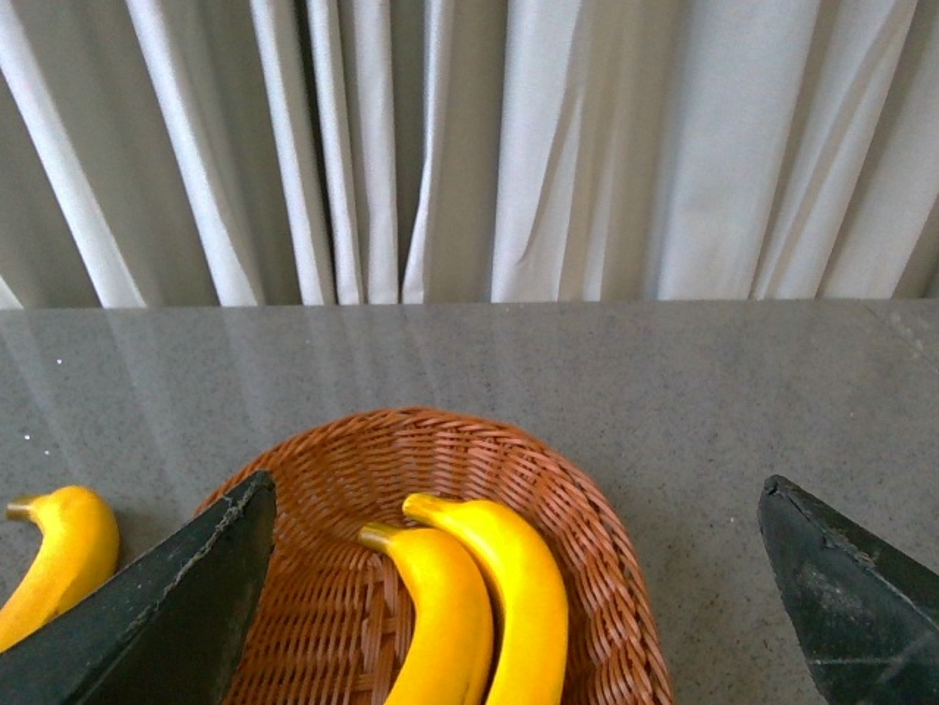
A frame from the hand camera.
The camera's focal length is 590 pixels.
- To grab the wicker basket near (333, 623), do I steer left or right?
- Left.
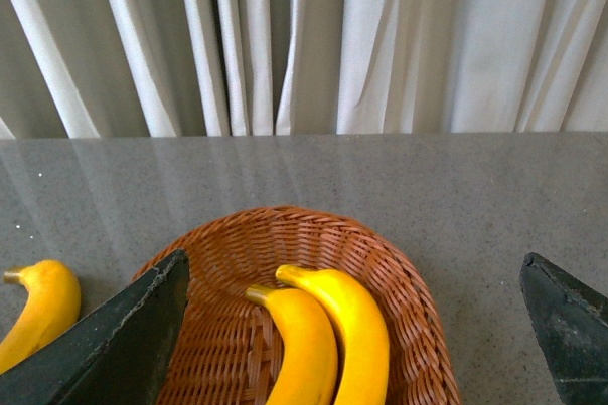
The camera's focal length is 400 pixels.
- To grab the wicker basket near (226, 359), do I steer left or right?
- Left.
